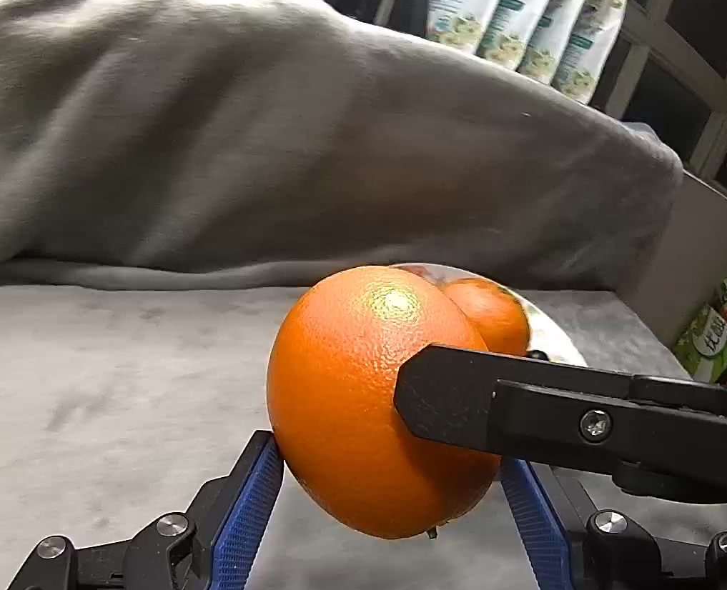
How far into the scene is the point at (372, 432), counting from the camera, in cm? 9.3 cm
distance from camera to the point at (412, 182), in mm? 318 mm
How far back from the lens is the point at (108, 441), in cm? 18.3 cm
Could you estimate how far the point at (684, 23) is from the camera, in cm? 103.5 cm
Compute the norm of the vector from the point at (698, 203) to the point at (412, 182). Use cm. 43.7 cm
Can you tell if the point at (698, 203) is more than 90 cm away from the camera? no
